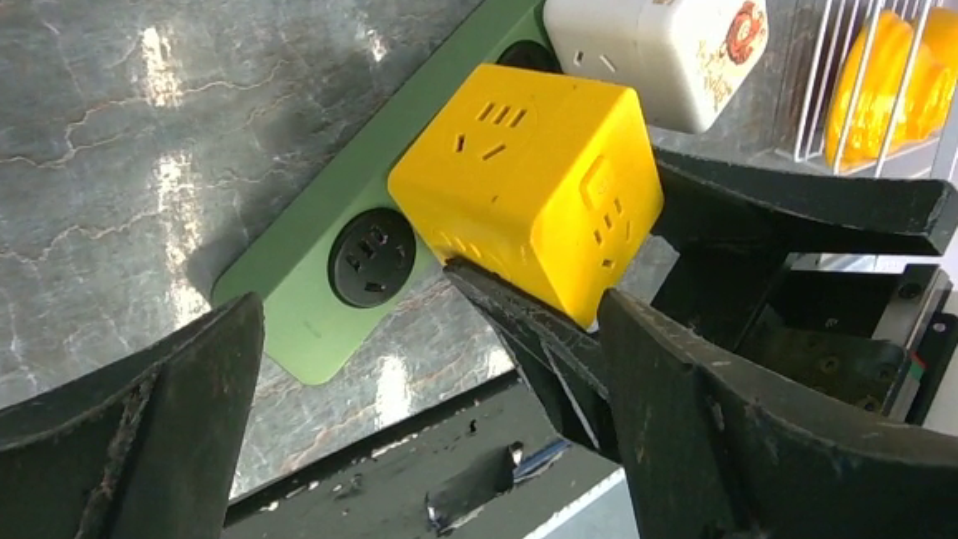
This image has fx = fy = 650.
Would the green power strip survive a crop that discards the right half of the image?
yes
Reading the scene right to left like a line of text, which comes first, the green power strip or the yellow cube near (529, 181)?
the yellow cube
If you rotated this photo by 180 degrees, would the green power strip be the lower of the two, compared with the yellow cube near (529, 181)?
no
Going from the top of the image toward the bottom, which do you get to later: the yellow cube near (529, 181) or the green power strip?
the green power strip
